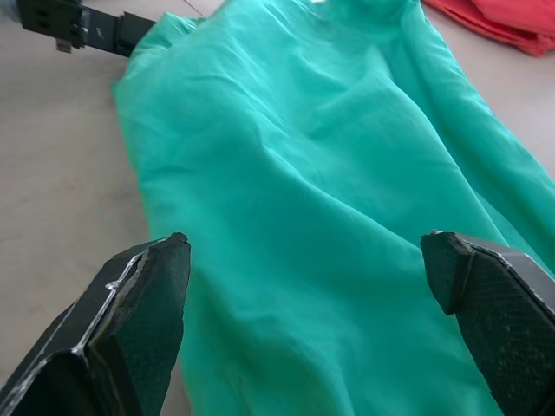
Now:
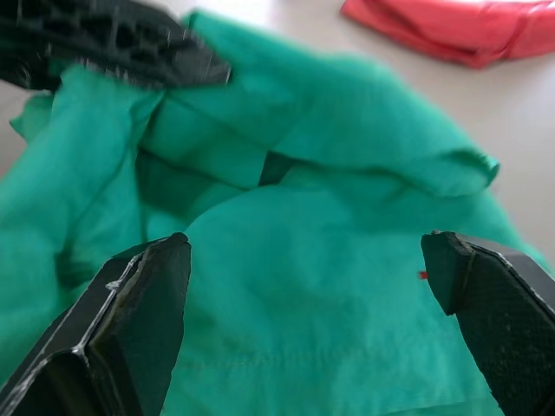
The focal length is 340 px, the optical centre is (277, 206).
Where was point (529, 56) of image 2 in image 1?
out of view
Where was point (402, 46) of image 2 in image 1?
[457, 26]
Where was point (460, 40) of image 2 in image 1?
[520, 22]
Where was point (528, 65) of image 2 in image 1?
out of view
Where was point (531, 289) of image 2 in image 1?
on the gripper
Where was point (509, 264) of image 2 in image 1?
on the gripper
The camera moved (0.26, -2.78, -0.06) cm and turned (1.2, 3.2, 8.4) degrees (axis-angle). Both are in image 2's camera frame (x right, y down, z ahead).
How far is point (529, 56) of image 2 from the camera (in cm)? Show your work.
In image 1: out of view, so can't triangulate
Estimated depth ≈ 29.7 cm
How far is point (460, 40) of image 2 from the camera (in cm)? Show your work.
In image 1: (520, 22)
Lens distortion: too large to triangulate
Estimated depth ≈ 28.0 cm
